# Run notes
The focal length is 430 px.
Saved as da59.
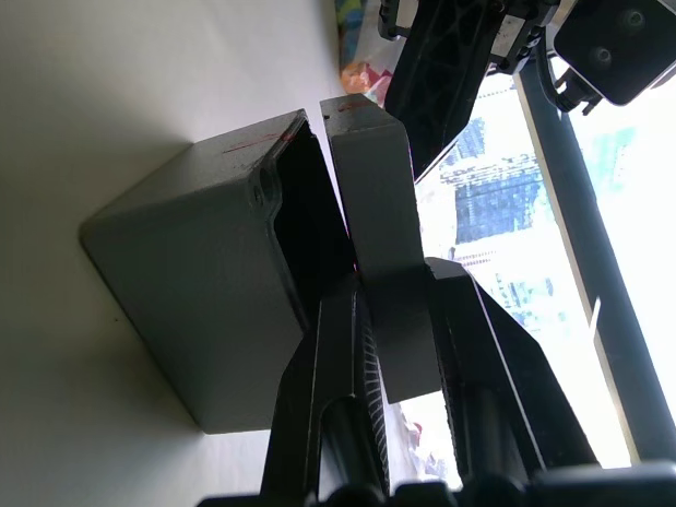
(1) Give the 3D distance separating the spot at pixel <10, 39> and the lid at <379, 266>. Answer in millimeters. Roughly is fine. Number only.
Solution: 79
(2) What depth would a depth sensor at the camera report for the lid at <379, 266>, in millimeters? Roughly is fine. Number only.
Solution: 90
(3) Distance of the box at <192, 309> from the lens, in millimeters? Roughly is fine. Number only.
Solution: 92
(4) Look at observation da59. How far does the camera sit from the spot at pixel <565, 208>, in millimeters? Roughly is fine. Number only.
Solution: 725
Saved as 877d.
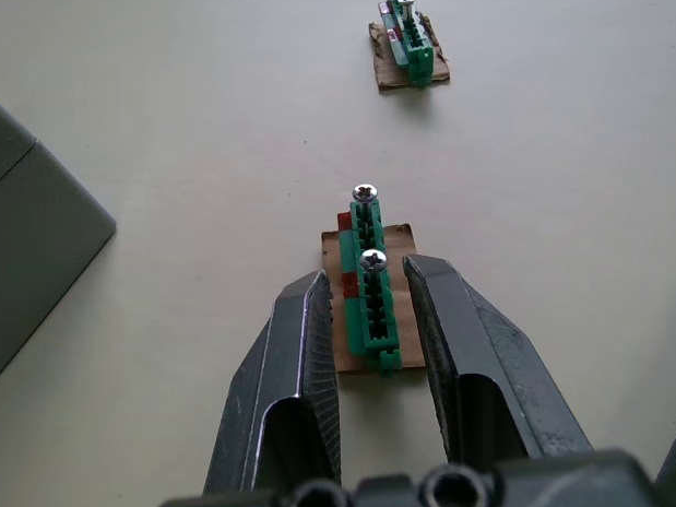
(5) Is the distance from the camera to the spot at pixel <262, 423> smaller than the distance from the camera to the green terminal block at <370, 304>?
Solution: Yes
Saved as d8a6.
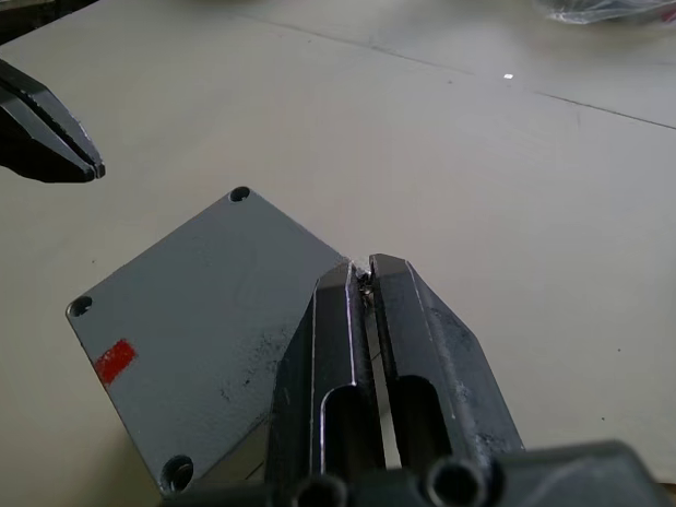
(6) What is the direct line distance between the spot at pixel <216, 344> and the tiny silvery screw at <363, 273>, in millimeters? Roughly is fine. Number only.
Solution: 43
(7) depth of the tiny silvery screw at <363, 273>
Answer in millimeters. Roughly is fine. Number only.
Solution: 119
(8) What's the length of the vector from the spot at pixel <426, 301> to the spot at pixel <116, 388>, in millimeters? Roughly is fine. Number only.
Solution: 82
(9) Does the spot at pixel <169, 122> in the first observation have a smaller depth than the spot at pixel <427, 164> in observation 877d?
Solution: Yes
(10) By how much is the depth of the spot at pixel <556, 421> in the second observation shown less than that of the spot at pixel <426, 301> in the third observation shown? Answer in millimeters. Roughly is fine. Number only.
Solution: 26
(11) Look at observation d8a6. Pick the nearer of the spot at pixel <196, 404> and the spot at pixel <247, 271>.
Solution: spot at pixel <196, 404>
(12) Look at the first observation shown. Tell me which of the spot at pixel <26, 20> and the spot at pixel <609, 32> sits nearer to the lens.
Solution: spot at pixel <26, 20>
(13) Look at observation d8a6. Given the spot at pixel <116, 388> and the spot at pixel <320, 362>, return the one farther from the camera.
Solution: spot at pixel <116, 388>
